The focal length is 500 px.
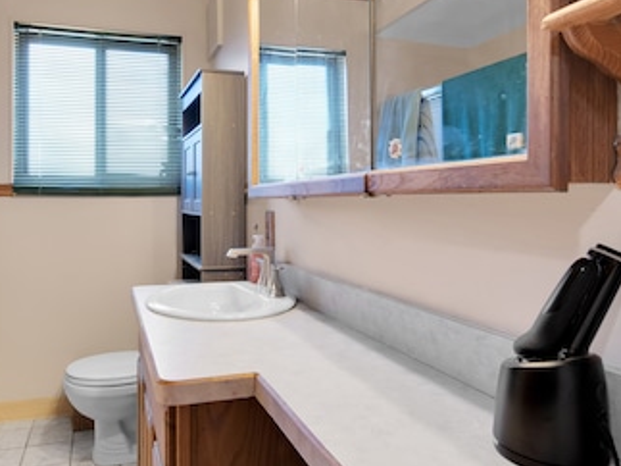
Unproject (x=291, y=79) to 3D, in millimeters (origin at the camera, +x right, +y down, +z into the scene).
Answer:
(-75, -525, 1657)

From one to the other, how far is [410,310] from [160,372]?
0.52m

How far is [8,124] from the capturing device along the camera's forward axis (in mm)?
2525

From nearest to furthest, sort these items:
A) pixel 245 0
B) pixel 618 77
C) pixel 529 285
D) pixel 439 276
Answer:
pixel 618 77 → pixel 529 285 → pixel 439 276 → pixel 245 0

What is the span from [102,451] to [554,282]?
215 centimetres

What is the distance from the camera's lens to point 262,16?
1.83 metres

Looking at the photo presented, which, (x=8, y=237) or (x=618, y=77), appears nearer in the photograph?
(x=618, y=77)

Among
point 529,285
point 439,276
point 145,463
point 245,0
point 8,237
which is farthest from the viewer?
point 8,237

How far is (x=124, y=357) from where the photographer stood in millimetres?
2417

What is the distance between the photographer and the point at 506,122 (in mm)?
797

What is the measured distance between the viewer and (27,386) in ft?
8.65

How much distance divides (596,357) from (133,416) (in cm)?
212

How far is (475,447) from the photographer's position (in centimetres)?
72

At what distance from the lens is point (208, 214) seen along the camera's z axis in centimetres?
226

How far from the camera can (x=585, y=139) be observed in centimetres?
68

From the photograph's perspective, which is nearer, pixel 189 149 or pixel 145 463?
pixel 145 463

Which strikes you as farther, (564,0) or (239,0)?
(239,0)

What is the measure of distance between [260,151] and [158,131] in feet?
4.06

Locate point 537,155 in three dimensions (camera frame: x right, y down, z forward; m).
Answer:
(0.29, -0.11, 0.68)

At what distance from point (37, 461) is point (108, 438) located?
13.8 inches

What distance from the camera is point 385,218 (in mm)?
1229

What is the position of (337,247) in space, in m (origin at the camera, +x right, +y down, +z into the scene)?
(0.07, 0.04, 1.48)

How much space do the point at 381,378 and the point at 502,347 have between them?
23 cm
